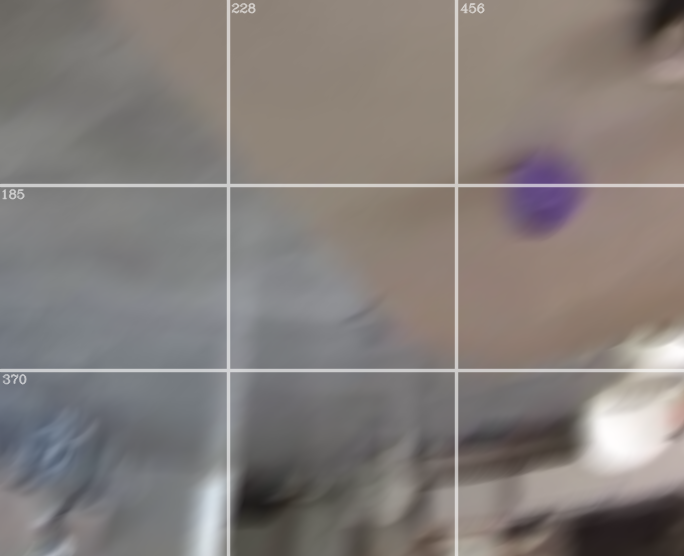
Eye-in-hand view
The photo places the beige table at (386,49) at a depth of 0.282 m.
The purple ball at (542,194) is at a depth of 0.347 m.
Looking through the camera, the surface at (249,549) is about 4.622 m away.
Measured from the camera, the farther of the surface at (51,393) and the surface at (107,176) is the surface at (51,393).
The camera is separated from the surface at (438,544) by 2.915 m.
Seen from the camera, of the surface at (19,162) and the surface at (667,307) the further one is the surface at (19,162).
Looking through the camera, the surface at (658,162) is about 0.365 m away.
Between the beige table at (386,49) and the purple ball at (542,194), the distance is 0.134 m.
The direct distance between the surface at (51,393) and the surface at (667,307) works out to 2.701 m.
